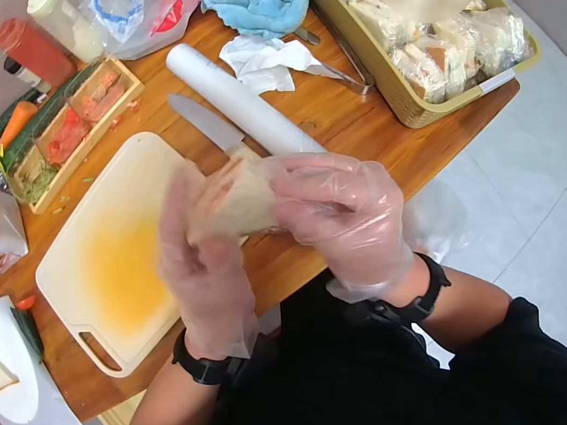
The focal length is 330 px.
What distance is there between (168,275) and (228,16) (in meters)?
0.354

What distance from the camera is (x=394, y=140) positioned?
430 millimetres

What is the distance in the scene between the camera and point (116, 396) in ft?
1.367

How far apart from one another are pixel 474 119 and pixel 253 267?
38.5cm

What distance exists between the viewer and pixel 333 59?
449 millimetres

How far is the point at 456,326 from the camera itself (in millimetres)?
308

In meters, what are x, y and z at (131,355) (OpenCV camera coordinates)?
(-0.218, 0.214, 0.417)

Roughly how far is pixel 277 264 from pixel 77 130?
0.365 metres

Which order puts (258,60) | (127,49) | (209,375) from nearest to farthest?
1. (209,375)
2. (258,60)
3. (127,49)

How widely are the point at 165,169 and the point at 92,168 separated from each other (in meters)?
0.144

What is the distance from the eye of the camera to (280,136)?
1.336 feet

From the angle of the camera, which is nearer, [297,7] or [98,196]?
[297,7]

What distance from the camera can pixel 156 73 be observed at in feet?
1.570

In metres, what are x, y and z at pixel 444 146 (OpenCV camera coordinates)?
(0.229, -0.090, 0.422)

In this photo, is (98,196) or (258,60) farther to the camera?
(98,196)

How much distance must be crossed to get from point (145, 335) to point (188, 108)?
0.336 metres

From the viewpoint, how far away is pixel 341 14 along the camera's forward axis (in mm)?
376

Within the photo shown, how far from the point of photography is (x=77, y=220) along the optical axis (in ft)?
1.475

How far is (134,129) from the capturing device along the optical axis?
46.8 centimetres

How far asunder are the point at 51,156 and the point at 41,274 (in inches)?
8.01

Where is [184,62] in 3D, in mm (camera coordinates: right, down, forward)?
(-141, -216, 427)

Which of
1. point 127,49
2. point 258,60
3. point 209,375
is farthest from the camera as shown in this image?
point 127,49

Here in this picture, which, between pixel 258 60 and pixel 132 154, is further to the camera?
pixel 132 154
